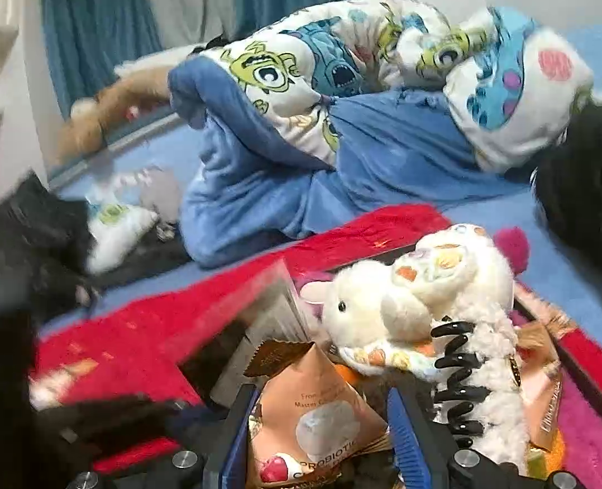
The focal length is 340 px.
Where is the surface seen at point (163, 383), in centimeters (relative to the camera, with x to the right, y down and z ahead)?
(-15.5, 14.7, 33.7)

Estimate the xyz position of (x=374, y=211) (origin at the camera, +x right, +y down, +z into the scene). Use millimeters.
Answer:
(134, -63, 622)

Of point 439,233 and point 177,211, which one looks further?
point 177,211

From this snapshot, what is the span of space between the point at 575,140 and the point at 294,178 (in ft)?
1.95

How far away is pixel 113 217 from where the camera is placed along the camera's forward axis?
114.4cm

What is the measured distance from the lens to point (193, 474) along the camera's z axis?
6.5 cm

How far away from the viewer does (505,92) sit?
0.55 meters

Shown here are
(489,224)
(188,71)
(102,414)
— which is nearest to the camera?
(102,414)

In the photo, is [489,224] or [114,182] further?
[114,182]

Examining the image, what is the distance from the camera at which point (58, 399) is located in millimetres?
367

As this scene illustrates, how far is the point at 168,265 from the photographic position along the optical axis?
0.91 m

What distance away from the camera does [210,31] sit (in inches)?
61.78

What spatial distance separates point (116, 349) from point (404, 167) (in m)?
0.64

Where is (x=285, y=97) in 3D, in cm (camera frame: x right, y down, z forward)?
(-3.8, -32.4, 70.7)

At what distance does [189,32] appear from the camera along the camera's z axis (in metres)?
1.57

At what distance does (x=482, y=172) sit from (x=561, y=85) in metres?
0.27

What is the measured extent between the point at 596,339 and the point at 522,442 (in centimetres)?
19.5

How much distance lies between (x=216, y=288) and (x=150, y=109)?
0.96 metres

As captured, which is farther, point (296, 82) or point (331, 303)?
point (296, 82)

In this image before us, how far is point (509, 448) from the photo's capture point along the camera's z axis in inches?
2.95

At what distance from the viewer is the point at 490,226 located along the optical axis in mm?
470

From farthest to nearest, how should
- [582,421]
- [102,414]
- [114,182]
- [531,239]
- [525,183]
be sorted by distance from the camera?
[114,182] > [525,183] > [531,239] > [102,414] > [582,421]

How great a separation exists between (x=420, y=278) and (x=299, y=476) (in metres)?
0.09
